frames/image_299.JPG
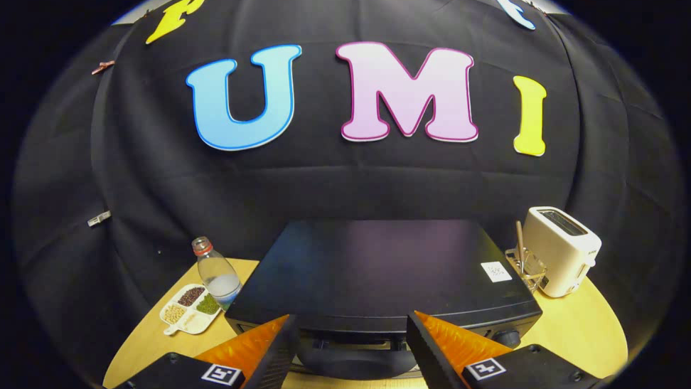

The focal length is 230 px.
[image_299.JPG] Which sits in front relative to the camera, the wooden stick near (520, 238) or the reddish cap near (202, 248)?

the reddish cap

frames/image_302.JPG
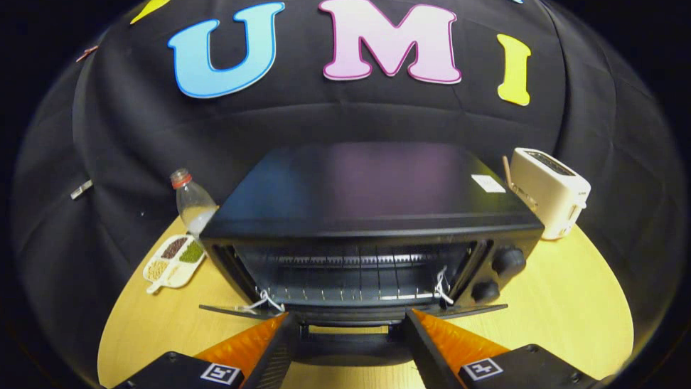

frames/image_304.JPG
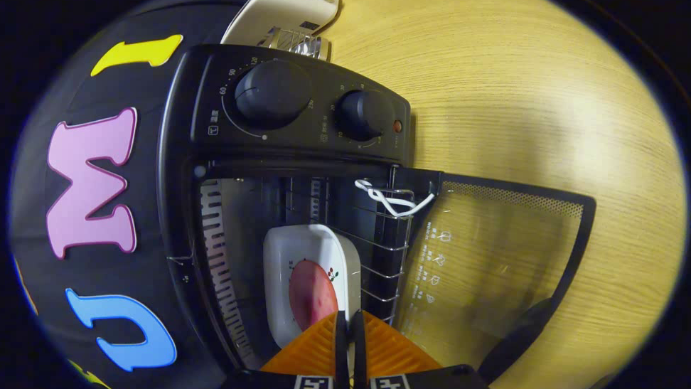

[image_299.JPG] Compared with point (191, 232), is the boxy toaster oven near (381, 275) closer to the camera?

yes

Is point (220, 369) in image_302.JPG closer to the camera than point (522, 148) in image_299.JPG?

yes

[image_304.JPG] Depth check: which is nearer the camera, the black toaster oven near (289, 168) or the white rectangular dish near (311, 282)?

the black toaster oven

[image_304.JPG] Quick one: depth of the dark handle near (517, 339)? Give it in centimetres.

13 centimeters

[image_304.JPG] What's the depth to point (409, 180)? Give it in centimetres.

18 centimeters

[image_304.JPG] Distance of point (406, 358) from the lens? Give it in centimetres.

8 centimeters

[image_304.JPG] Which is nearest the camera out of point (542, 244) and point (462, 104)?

point (542, 244)

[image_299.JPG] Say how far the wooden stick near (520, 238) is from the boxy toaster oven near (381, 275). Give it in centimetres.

40 centimeters

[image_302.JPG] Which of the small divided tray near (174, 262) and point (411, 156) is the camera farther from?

the small divided tray near (174, 262)

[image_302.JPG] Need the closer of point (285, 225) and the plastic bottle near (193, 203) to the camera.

point (285, 225)

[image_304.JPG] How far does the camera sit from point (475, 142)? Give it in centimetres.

17 centimeters

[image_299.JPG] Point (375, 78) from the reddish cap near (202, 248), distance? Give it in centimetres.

55 centimeters

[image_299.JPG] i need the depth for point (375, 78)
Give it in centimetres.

51 centimeters

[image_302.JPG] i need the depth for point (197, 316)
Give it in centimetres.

28 centimeters

